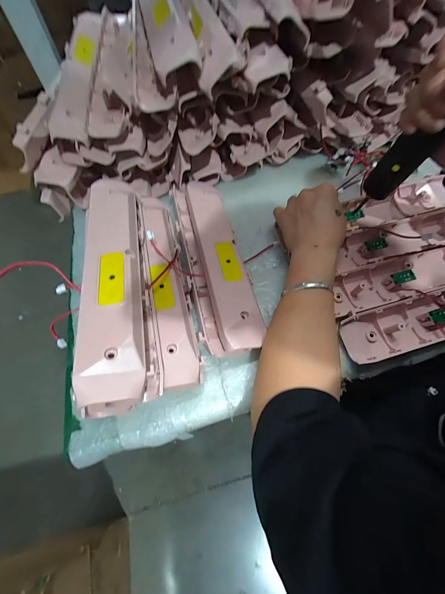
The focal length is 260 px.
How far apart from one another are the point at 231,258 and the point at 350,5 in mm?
299

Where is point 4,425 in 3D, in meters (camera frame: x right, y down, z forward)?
(-0.941, 0.555, 1.115)

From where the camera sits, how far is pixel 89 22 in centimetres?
40.2

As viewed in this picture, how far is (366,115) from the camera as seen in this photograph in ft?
1.419

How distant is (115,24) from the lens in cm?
39.4

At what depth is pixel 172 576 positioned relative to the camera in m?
0.795

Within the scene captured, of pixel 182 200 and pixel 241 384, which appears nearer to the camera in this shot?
pixel 241 384

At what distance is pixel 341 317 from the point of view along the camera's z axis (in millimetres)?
293

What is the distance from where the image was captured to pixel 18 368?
1.216 metres

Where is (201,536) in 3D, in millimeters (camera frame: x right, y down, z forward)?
(-68, 775, 838)

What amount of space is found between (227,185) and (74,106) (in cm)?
23.2

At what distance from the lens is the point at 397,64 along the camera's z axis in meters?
0.381

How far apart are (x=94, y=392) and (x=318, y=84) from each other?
442 millimetres

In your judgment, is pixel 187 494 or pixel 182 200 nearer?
pixel 182 200

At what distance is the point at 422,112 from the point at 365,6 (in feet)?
0.564

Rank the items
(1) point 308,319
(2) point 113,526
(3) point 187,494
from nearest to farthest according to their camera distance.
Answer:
(1) point 308,319, (2) point 113,526, (3) point 187,494

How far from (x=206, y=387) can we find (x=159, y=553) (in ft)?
3.016

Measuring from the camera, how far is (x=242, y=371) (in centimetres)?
28.1

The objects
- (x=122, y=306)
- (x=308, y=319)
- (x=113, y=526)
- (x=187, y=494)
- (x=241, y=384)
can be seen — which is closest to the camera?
(x=122, y=306)

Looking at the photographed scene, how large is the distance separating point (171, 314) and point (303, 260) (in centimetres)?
15.3

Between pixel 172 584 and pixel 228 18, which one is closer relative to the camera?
pixel 228 18

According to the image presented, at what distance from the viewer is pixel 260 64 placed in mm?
299

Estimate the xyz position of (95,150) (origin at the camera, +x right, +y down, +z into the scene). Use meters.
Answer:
(-0.175, -0.202, 0.358)
